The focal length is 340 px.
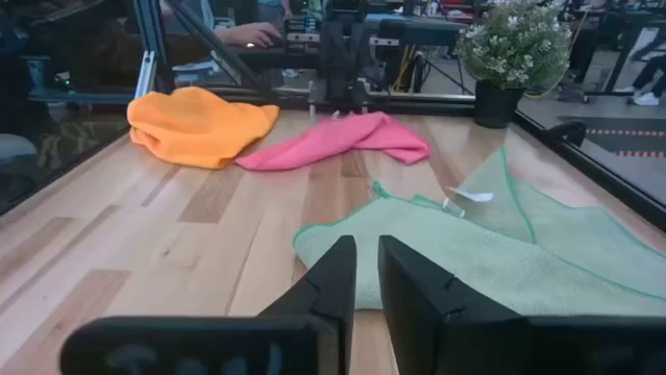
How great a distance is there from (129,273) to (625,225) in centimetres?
51.8

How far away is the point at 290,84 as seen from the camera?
780mm

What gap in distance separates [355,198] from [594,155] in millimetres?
383

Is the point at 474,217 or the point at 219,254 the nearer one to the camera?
the point at 219,254

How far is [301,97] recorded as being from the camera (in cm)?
72.0

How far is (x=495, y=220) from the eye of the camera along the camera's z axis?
1.236 feet

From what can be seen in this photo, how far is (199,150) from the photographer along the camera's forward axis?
0.480 meters

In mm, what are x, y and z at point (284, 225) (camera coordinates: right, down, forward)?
(-52, 41, 361)

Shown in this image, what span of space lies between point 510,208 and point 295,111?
45.6cm

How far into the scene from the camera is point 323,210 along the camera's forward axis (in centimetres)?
38.6

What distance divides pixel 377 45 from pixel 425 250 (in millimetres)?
394

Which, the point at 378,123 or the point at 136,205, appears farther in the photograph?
the point at 378,123

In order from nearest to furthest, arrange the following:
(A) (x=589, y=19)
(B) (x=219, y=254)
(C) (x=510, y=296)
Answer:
(C) (x=510, y=296), (B) (x=219, y=254), (A) (x=589, y=19)

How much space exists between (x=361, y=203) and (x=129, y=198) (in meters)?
0.273

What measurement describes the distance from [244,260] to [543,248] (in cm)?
29.2

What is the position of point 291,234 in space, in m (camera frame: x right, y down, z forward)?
(-0.043, 0.049, 0.347)

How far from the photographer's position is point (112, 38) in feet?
2.310

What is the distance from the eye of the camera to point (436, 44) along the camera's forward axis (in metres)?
1.117

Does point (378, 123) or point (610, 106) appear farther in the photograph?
point (610, 106)

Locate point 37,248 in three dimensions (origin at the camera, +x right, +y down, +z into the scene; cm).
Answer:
(-28.1, 5.8, 31.8)

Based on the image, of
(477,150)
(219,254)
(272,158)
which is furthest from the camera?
(477,150)

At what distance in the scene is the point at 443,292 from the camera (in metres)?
0.067

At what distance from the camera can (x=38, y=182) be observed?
406mm
